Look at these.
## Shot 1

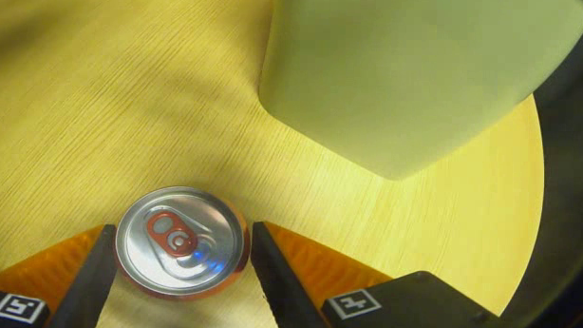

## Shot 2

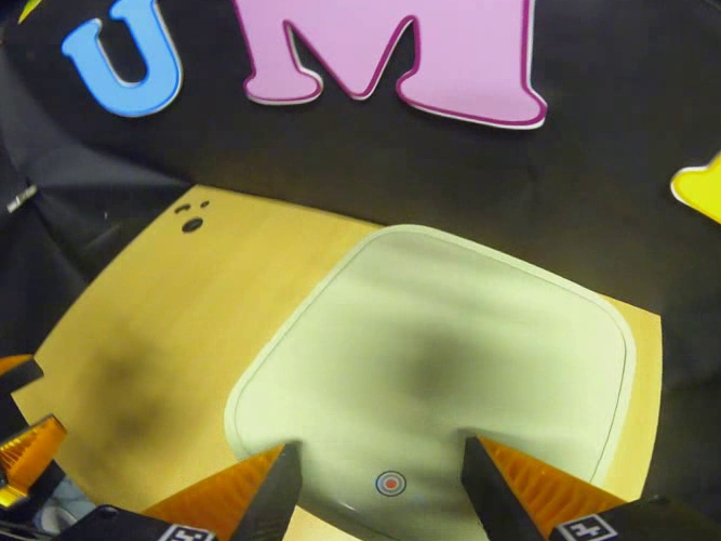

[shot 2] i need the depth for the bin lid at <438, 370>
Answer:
17.5 cm
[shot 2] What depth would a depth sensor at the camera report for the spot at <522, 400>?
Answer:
15.6 cm
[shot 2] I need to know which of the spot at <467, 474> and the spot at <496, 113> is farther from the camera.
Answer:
the spot at <496, 113>
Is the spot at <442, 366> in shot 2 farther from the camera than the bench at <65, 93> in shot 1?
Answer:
no
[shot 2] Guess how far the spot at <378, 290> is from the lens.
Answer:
21.2 cm
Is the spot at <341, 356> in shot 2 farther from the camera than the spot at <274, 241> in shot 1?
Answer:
yes
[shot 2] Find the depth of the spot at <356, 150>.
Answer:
43.5 cm
